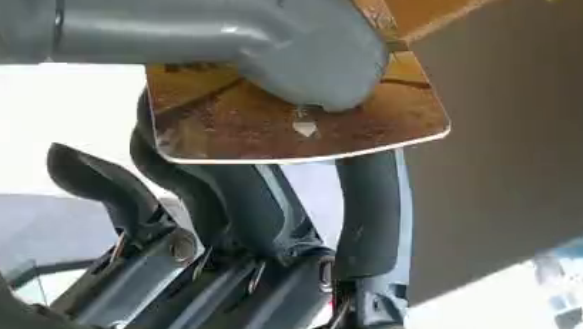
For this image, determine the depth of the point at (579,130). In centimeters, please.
31.7 centimeters.
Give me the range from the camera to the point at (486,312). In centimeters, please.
Looks like 576.7 centimeters.
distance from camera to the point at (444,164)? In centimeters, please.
35.7 centimeters from the camera.
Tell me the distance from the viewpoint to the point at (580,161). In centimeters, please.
It's roughly 31.2 centimeters from the lens.
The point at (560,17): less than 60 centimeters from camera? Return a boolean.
true
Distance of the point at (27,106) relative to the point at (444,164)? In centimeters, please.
Close to 31.9 centimeters.
